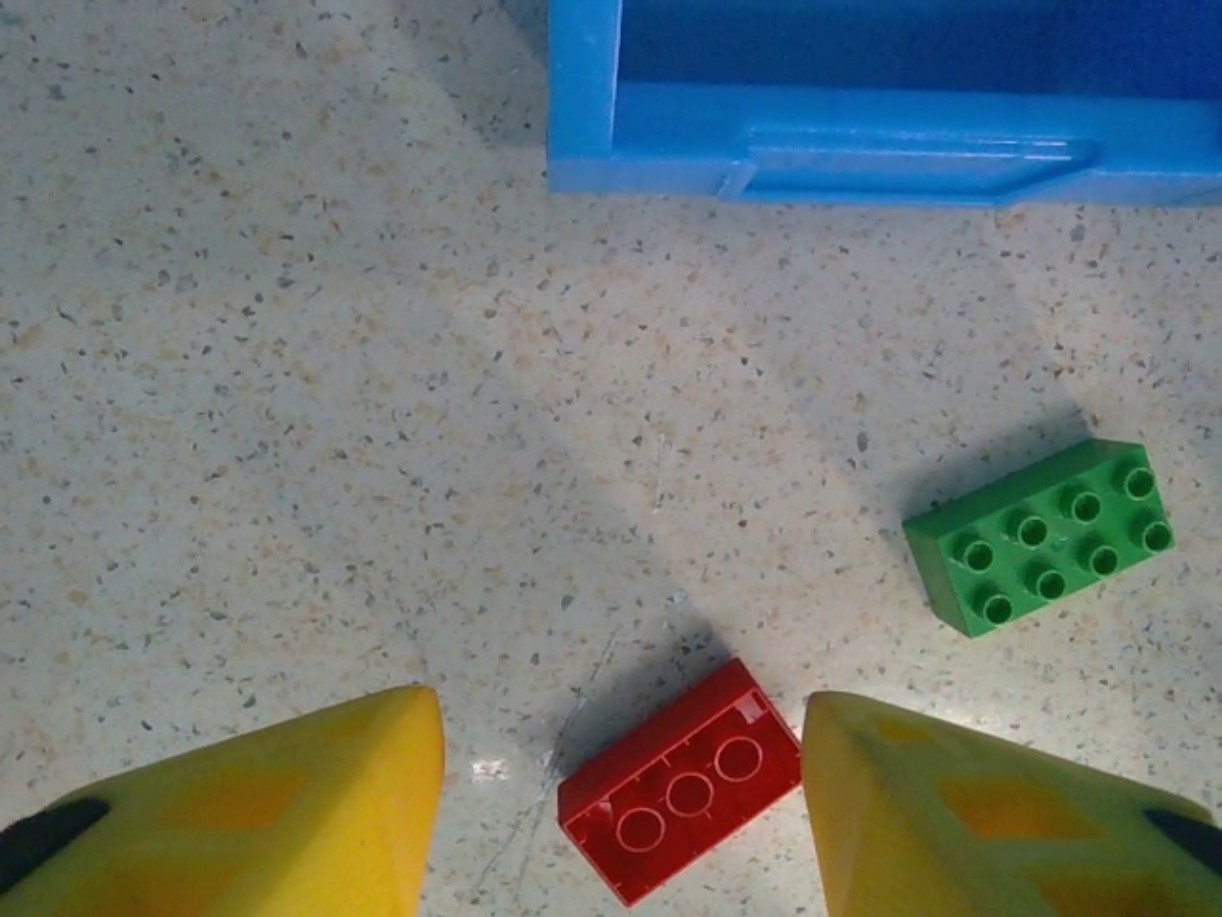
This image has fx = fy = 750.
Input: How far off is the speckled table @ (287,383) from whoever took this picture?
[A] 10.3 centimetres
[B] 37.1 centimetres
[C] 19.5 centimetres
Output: C
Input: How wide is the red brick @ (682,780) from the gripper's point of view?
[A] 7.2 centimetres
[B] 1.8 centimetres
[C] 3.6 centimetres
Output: C
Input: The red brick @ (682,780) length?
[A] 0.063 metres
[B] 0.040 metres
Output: A
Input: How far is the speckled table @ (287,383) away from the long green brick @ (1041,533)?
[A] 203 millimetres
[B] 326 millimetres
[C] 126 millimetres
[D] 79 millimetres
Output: A
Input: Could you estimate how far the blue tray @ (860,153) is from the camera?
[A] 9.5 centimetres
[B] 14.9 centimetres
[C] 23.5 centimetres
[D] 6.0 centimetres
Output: B
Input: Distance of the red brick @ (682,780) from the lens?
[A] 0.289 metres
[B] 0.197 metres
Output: B
